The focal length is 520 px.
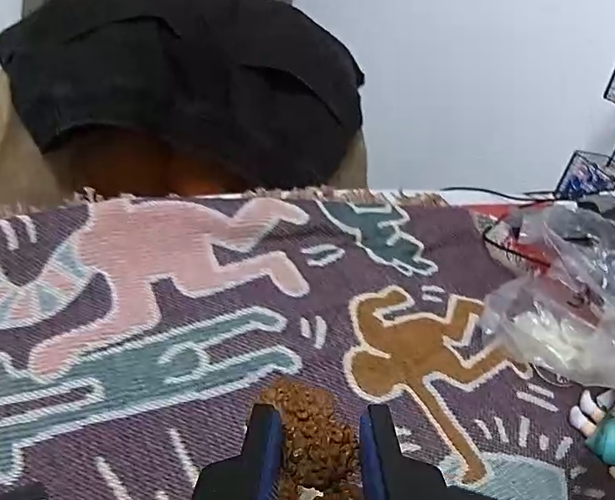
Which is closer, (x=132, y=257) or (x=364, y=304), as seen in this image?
(x=132, y=257)

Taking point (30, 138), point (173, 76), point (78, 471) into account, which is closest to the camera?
point (78, 471)

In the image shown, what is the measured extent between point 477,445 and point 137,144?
1.616ft

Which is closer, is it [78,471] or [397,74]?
[78,471]

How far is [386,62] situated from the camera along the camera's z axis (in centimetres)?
129.4

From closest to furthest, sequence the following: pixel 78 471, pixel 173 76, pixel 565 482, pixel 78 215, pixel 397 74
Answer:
pixel 78 471 < pixel 565 482 < pixel 78 215 < pixel 173 76 < pixel 397 74

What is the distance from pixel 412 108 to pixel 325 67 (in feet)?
2.103

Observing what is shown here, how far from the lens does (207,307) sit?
0.383 meters

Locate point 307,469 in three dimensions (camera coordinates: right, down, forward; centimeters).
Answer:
(0.0, 5.5, 12.1)

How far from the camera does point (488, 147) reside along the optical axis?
3.462 ft

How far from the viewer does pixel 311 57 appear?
25.45 inches

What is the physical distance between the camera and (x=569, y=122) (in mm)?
877

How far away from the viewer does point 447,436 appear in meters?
0.336

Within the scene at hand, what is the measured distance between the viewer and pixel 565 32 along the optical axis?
846 millimetres

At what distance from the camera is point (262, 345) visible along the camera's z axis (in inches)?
14.35

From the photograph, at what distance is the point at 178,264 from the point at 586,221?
0.402 metres

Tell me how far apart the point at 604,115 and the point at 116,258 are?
0.847 metres

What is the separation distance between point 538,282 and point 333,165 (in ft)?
1.000

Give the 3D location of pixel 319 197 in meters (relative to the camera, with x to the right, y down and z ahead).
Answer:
(0.013, -0.055, 0.535)

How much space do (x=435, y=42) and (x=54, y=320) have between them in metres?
1.091

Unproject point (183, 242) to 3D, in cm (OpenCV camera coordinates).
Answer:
(-10.3, -0.7, 42.4)

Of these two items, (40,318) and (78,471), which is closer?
(78,471)

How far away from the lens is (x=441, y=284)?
484 mm
